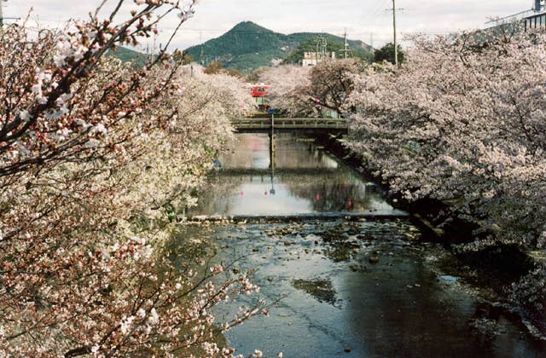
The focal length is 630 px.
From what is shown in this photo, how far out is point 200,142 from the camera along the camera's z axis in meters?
45.5

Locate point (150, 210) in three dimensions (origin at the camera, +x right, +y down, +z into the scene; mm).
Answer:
(-3513, 918, 17938)

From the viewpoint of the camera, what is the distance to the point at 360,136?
42.2m

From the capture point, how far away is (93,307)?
36.6 ft

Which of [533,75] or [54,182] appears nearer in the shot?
[54,182]

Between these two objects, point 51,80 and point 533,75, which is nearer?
point 51,80

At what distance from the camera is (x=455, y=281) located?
2355 centimetres

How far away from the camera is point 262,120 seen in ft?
250

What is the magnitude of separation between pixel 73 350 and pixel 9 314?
247 cm

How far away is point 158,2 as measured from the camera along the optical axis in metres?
5.07

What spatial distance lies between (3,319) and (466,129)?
17993 millimetres

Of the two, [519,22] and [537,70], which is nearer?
[537,70]

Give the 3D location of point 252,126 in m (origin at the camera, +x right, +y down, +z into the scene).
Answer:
(-2.28, -5.71, 68.06)

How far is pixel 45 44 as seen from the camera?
11.9 m

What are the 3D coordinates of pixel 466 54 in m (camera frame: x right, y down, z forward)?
(9.64, -6.19, 31.19)

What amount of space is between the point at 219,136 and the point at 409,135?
2853 cm

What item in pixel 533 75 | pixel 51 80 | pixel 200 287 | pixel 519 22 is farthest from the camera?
pixel 519 22

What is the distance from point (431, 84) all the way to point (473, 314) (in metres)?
11.9

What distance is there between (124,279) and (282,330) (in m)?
8.18

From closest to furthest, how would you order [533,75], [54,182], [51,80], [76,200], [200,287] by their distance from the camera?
[51,80]
[76,200]
[54,182]
[533,75]
[200,287]

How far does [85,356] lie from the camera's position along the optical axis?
9.84 m

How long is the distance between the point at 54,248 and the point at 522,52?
68.0 ft

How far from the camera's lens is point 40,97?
4621mm
